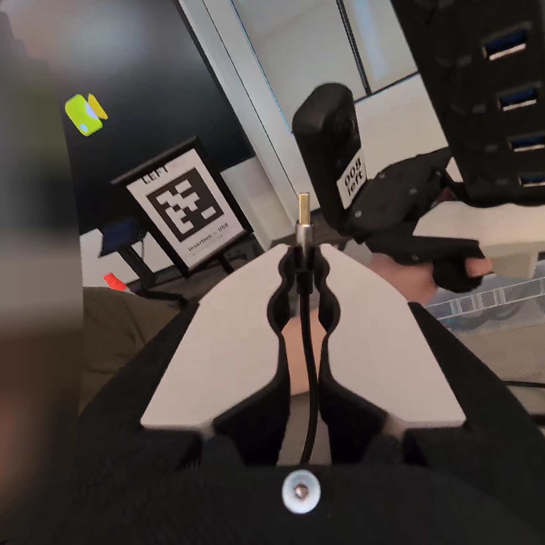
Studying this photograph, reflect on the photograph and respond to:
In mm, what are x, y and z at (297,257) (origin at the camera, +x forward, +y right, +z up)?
(135, 11, 7)

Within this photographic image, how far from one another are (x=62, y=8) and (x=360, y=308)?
172.4 centimetres

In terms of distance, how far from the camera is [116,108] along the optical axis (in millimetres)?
1429

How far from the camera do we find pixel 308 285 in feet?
0.455

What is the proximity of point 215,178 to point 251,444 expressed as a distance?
2.998 feet

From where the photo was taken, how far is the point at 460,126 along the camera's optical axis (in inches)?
5.52

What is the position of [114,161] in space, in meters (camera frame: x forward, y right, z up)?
(1.565, -0.709, 0.514)

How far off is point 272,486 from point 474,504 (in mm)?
31

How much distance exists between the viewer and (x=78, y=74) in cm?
138.4

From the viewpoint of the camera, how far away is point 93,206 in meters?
1.731

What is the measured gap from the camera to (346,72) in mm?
2438

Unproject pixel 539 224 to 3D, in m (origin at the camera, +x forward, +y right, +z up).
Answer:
(0.142, 0.130, 0.023)

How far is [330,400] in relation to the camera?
7.1cm

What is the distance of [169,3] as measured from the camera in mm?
1179

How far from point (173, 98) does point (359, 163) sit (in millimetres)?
1365

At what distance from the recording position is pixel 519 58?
0.106 meters
